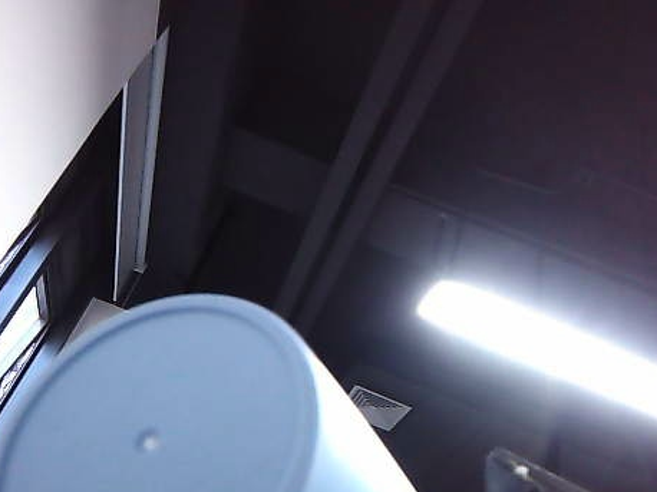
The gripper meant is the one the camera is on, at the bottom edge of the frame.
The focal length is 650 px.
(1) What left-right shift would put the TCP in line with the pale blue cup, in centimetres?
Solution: left: 1.0 cm
